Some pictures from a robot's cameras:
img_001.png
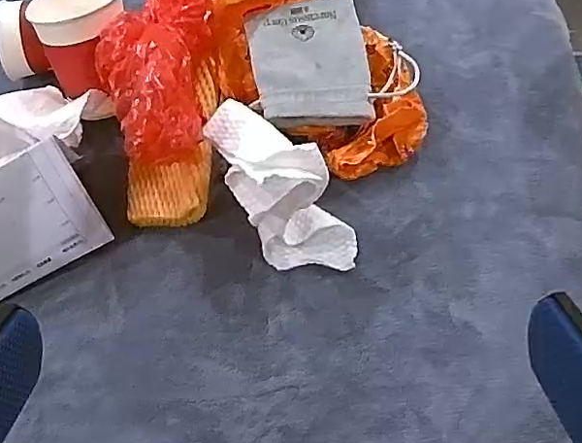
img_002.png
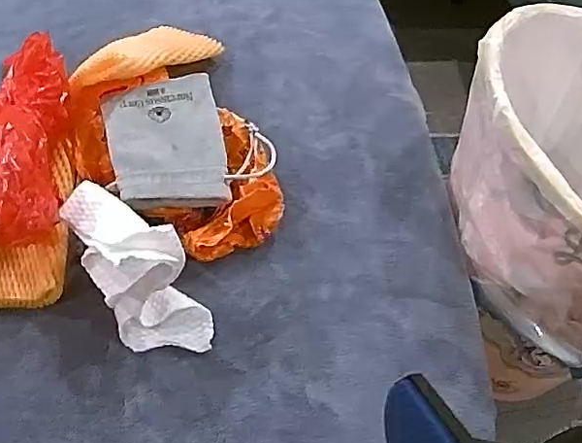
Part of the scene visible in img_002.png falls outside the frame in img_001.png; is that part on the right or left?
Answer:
right
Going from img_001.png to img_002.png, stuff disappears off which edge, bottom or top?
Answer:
bottom
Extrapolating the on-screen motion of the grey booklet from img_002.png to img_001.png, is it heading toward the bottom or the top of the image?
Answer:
the top
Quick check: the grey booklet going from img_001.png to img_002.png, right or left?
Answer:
left
